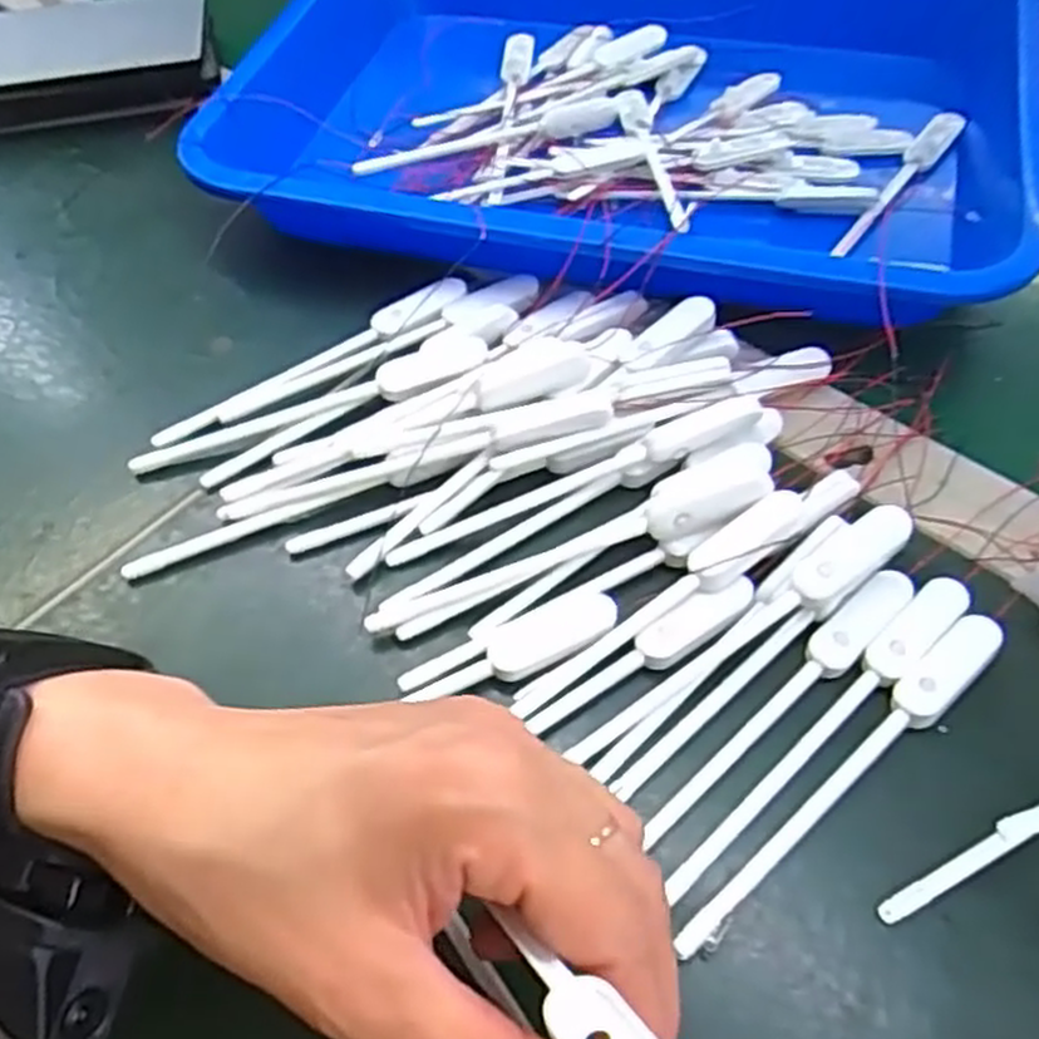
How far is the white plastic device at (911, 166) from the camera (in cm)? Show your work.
Opposite edges: (957, 113), (832, 256)
Actual span ≈ 9.0 cm
Apparent span = sqrt((957 - 832)^2 + (256 - 113)^2) = 190 px
Focal length ≈ 960 px
Distance = focal length * actual span / apparent span = 960 * 9.0 / 190 = 45.5 cm
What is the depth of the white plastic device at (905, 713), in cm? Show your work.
Opposite edges: (997, 624), (675, 947)
Actual span ≈ 13.8 cm
Apparent span = sqrt((997 - 675)^2 + (947 - 624)^2) = 456 px
Distance = focal length * actual span / apparent span = 960 * 13.8 / 456 = 29.1 cm
